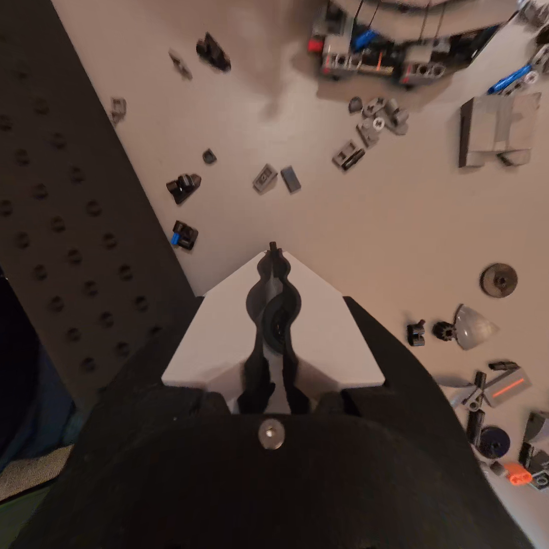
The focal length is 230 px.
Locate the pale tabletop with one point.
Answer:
(371, 226)

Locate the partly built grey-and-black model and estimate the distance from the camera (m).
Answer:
(380,53), 0.144 m

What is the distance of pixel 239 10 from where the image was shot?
149 millimetres

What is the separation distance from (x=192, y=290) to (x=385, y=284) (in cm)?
13.7

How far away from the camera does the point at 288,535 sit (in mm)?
37

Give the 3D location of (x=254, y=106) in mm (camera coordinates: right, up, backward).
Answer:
(-14, 113, -154)

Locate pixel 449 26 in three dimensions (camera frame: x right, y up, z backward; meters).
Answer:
(0.091, 0.130, -0.120)

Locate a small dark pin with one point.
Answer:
[272, 246]

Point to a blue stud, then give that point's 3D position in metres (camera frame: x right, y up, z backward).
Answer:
[175,238], at (-0.067, 0.024, -0.155)

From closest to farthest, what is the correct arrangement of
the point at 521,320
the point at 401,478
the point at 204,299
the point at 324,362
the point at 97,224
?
the point at 401,478, the point at 324,362, the point at 204,299, the point at 97,224, the point at 521,320

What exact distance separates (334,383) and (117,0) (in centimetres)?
25.3

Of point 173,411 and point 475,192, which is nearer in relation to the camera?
point 173,411

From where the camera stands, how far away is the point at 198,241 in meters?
0.162

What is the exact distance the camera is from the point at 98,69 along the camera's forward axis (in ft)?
0.500

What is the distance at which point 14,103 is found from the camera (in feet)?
0.443

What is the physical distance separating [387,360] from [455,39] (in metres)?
0.198

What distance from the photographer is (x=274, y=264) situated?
0.141 metres

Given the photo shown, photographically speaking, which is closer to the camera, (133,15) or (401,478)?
(401,478)

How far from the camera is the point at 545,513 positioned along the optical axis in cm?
17.3

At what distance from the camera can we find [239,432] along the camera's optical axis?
4.9 cm

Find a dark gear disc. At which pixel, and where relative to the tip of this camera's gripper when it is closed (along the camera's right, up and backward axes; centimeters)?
(498, 280), offset (15.4, -1.9, -0.6)

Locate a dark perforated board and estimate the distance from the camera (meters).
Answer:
(68, 208), 0.140 meters

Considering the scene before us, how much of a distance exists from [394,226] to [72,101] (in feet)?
0.716
